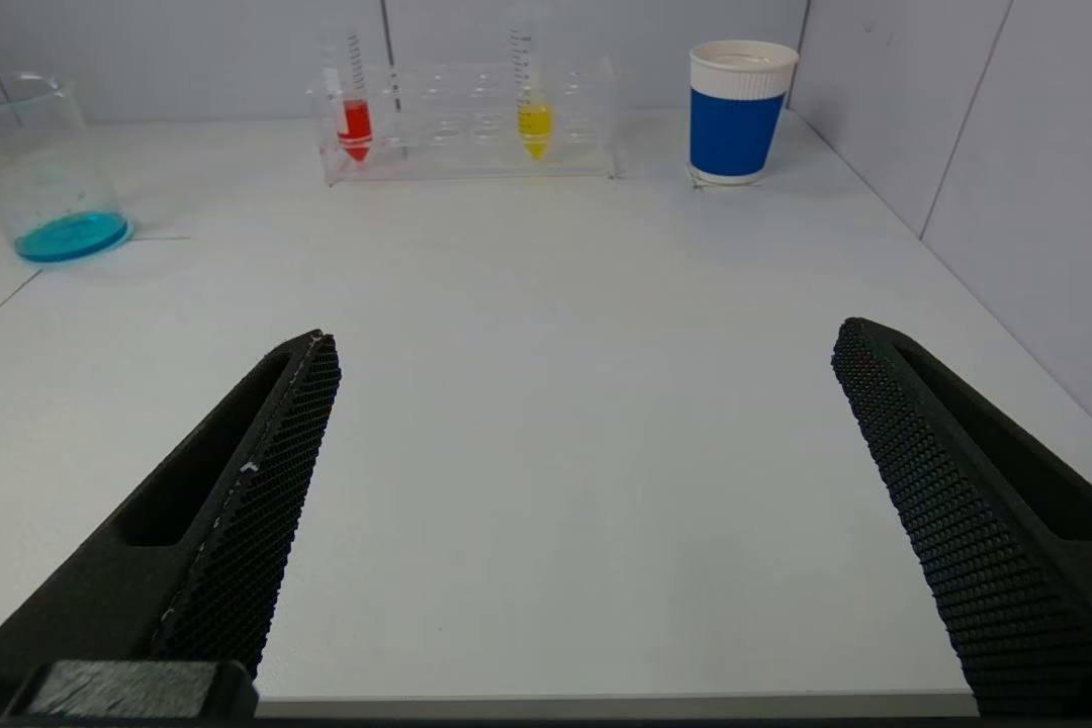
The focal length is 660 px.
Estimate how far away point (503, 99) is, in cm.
66.5
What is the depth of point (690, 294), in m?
0.390
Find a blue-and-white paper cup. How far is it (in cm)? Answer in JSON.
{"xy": [744, 69], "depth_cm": 44.4}
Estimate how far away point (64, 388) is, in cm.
33.4
